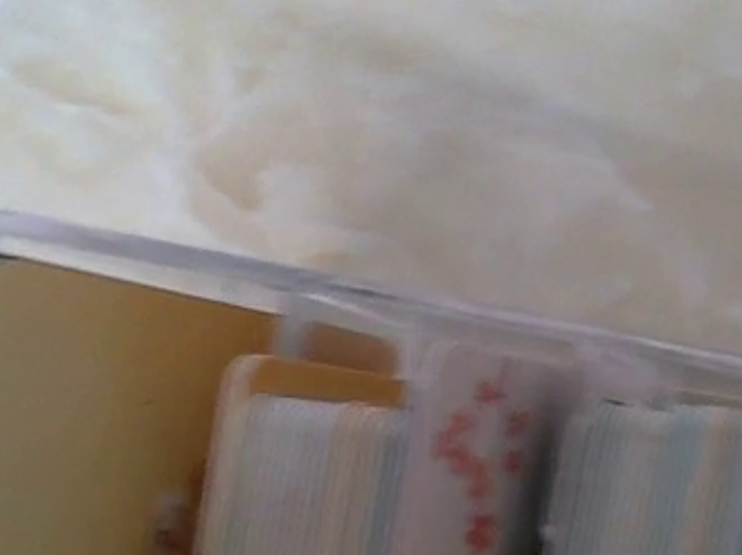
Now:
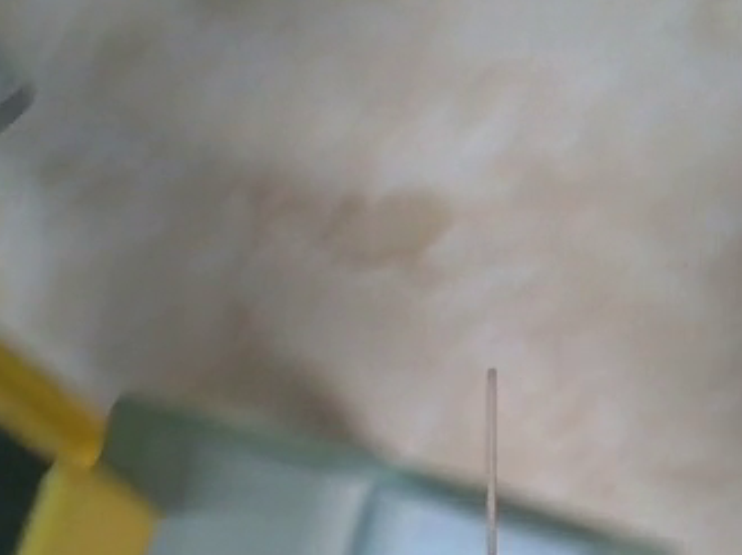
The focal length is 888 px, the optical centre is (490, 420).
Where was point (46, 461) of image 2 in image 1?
out of view
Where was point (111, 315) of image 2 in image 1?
out of view
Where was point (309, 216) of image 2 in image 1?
out of view
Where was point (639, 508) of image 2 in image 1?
out of view
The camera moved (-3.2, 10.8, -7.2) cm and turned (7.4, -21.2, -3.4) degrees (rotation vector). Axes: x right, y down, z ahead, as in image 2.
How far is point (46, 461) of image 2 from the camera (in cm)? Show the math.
In image 1: out of view, so can't triangulate
Depth ≈ 17.9 cm
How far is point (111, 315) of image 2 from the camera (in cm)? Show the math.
In image 1: out of view, so can't triangulate
Depth ≈ 30.5 cm
